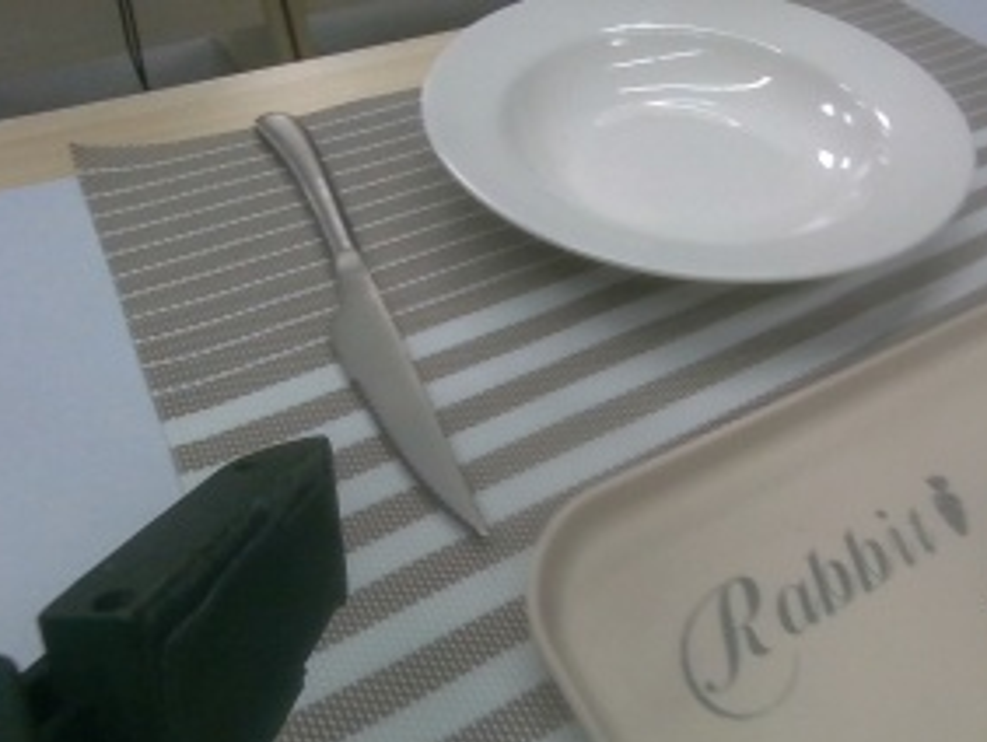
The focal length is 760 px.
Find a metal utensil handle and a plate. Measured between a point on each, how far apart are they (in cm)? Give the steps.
Metal utensil handle: at (281, 131), depth: about 31.4 cm
Plate: at (708, 138), depth: about 33.1 cm
Difference in the image plane: about 18.0 cm
Depth difference = 33.1 - 31.4 = 1.7 cm
Distance = sqrt(difference in the image plane^2 + depth difference^2) = sqrt(18.0^2 + 1.7^2) = 18.1 cm
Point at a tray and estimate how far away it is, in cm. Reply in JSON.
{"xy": [796, 712], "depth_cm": 18.2}
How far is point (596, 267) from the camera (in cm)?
28.0
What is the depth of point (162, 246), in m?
0.27
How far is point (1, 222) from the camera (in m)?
0.28
